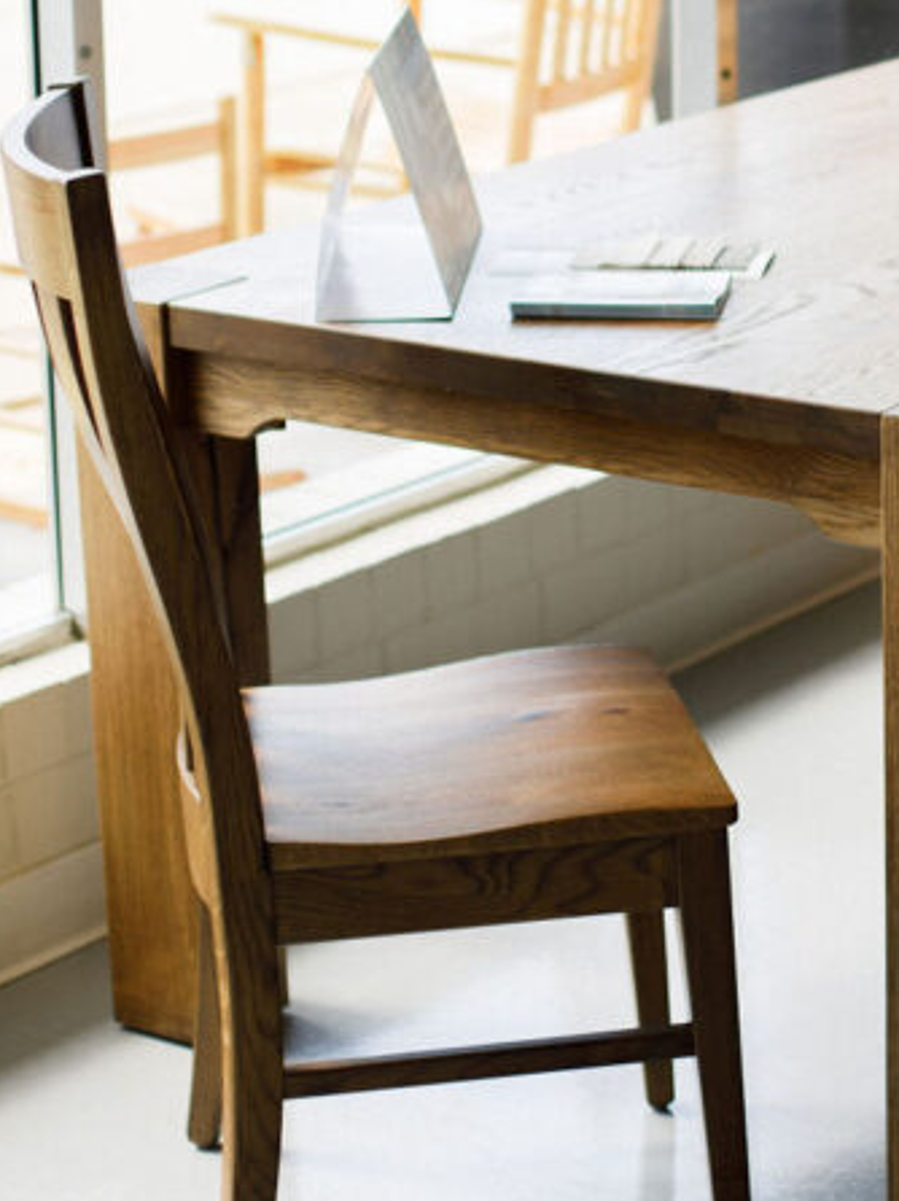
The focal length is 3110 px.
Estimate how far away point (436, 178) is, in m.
2.709
